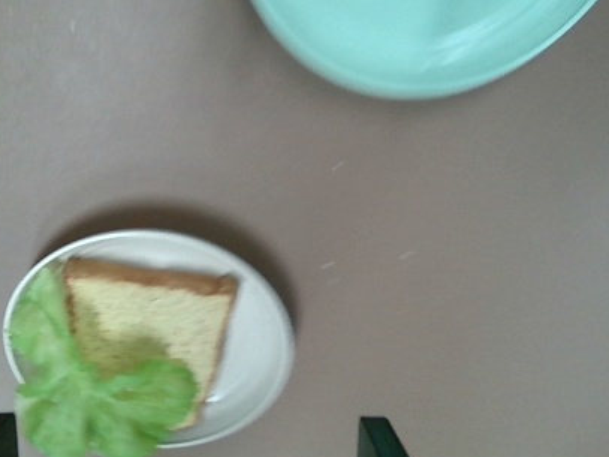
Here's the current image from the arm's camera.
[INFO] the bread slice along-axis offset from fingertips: 9.2in
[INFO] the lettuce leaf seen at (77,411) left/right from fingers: 3.9in left
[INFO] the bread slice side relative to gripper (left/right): left
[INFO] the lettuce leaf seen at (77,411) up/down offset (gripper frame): 4.2in down
